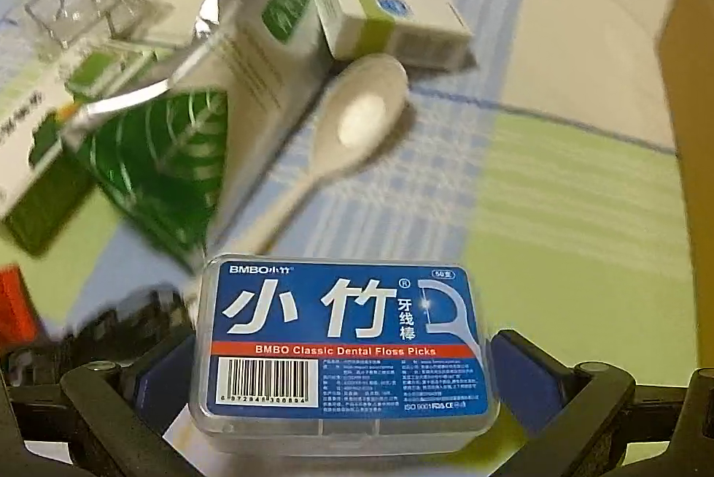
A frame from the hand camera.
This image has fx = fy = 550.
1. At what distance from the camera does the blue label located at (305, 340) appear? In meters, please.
about 0.121 m
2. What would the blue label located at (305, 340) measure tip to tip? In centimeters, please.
about 6.2 cm
